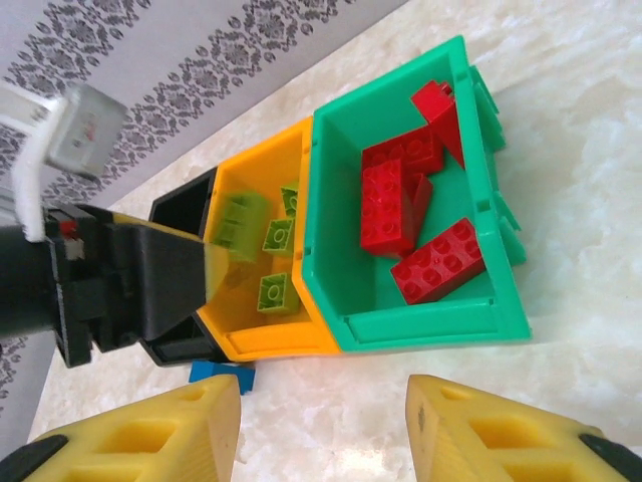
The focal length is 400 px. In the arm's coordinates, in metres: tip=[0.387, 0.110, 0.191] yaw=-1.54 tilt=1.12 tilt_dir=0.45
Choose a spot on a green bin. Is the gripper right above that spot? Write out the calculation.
Green bin: pixel (431, 321)
Going straight down, the gripper lands at: (532, 432)
Error right in the image ≈ -0.030 m
Error up in the image ≈ 0.058 m
Image right, in the arm's axes = (cos(yaw), sin(yaw)) = (cos(-1.54), sin(-1.54)) = (0.031, -1.000)
Image up, in the arm's axes = (-sin(yaw), cos(yaw)) = (1.000, 0.031)
Move = error right × image right + error up × image up = -0.030 × (0.031, -1.000) + 0.058 × (1.000, 0.031) = (0.057, 0.032) m
New position = tip + move = (0.387, 0.110) + (0.057, 0.032) = (0.444, 0.142) m
Length of the move = √(0.057² + 0.032²) = 0.065 m
Lined up (within 0.02 m)? 0.065 ≥ 0.02, so no
